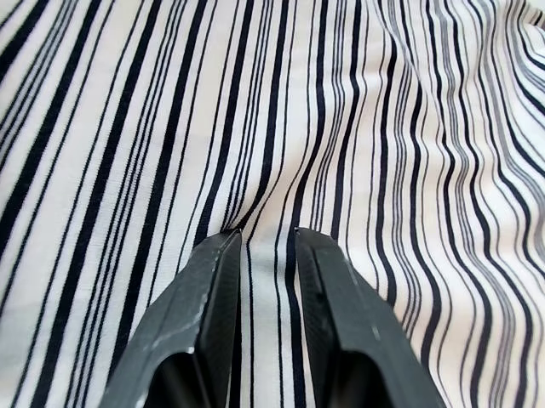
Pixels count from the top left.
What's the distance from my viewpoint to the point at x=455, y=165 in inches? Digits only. 5
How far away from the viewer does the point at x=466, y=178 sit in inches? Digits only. 6
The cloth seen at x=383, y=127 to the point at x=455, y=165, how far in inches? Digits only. 2
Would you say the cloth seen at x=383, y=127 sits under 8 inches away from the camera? yes
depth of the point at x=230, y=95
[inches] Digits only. 4
